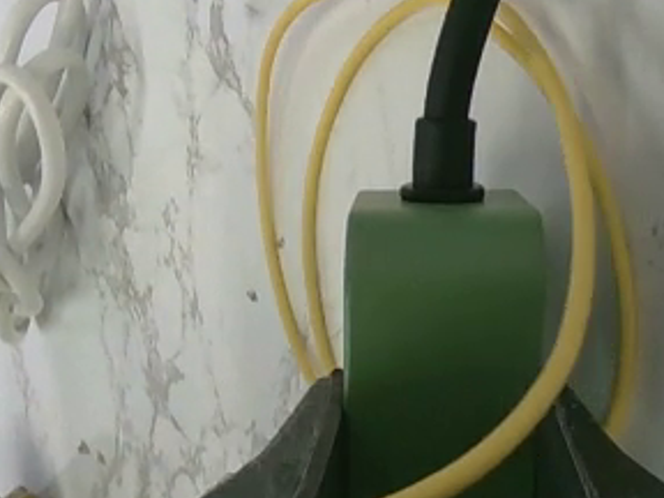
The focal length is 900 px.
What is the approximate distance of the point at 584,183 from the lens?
0.468 ft

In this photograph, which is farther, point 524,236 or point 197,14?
point 197,14

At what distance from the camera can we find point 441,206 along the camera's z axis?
0.14 metres

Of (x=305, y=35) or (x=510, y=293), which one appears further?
(x=305, y=35)

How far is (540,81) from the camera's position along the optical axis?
0.506ft

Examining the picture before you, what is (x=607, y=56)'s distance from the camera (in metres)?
0.15

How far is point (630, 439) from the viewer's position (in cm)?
15.0

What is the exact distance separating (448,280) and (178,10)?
0.19 meters

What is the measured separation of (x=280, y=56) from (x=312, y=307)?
65 mm

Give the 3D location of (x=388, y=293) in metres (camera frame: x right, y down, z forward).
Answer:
(0.008, 0.006, 0.127)

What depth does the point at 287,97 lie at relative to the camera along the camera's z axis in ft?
0.78

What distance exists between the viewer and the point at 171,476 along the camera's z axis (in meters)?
0.32

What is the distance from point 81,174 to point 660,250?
0.27 metres

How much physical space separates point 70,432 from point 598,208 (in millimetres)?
316

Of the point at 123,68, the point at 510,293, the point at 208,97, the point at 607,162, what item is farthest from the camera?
the point at 123,68

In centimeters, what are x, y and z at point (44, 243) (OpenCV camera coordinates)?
(-11.3, -0.2, 37.8)

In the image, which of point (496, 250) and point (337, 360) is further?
point (337, 360)

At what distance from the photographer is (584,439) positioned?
0.11 meters

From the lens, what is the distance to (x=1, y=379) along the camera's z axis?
0.50 m

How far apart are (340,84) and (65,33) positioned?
0.15m

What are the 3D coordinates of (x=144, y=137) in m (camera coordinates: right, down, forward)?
(-0.062, -0.038, 0.316)

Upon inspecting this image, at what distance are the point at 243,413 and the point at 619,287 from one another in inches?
5.88

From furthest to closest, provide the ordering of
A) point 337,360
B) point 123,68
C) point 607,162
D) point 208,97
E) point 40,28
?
point 40,28 → point 123,68 → point 208,97 → point 337,360 → point 607,162
